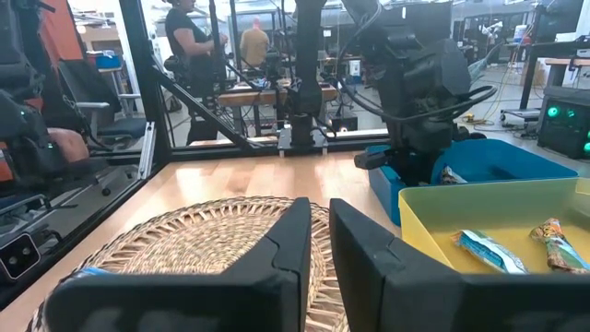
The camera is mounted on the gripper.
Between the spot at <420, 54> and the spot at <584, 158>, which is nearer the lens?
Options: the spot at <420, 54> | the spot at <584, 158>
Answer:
the spot at <420, 54>
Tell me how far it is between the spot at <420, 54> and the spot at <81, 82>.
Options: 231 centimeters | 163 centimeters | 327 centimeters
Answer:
327 centimeters
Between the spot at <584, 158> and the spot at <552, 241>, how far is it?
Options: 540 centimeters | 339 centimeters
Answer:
339 centimeters
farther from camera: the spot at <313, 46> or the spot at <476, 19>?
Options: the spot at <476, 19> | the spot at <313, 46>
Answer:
the spot at <476, 19>
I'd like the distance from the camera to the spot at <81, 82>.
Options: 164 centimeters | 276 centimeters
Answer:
276 centimeters
